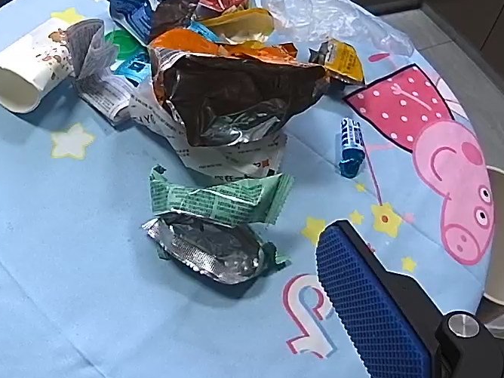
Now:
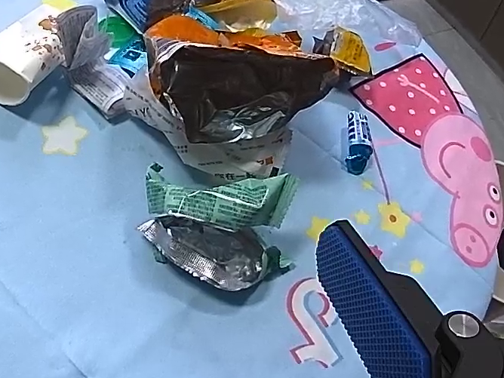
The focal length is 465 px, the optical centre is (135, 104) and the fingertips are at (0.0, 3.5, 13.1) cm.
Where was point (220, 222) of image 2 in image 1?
[219, 219]
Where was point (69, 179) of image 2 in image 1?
[76, 182]
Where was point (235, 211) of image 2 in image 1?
[233, 208]
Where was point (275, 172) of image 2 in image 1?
[270, 173]
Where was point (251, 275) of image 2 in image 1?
[248, 270]
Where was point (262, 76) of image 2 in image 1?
[260, 84]
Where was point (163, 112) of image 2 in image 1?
[166, 118]
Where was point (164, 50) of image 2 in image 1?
[167, 60]
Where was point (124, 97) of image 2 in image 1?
[129, 105]
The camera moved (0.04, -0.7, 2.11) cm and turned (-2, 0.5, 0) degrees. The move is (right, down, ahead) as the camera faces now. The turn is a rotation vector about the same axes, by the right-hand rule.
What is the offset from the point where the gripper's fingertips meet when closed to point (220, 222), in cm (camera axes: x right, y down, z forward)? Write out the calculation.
In image 1: (219, 219)
Lens distortion: small
With the camera's turn undone = (219, 219) rotated by (2, -0.5, 0) degrees = (214, 202)
Shift in y = 202 - 222 = -20 px
Pixels from centre = 202 - 104 = 98 px
Depth = (focal length · move down - pixels from centre · move ahead) / shift = (465 · (-0.7) - 98 · 2.11) / (-20) = (-325.5 - 206.78) / (-20) = -532.28 / (-20) = 26.6 cm
Right of the camera ≈ 5.0 cm
Down from the camera ≈ 7.0 cm
From the fingertips = (right, down, depth) - fingertips = (5.0, 7.0, 26.6) - (0.0, 3.5, 13.1) = (5.0, 3.5, 13.5) cm
Between the fingers? no
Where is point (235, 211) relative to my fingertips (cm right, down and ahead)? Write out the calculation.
In image 1: (233, 208)
Lens distortion: small
With the camera's turn undone = (233, 208) rotated by (2, -0.5, 0) degrees = (228, 191)
Shift in y = 191 - 211 = -20 px
Pixels from centre = 191 - 104 = 87 px
Depth = (focal length · move down - pixels from centre · move ahead) / shift = (465 · (-0.7) - 87 · 2.11) / (-20) = (-325.5 - 183.57) / (-20) = -509.07 / (-20) = 25.5 cm
Right of the camera ≈ 5.7 cm
Down from the camera ≈ 6.1 cm
From the fingertips = (right, down, depth) - fingertips = (5.7, 6.1, 25.5) - (0.0, 3.5, 13.1) = (5.7, 2.6, 12.4) cm
Between the fingers? no
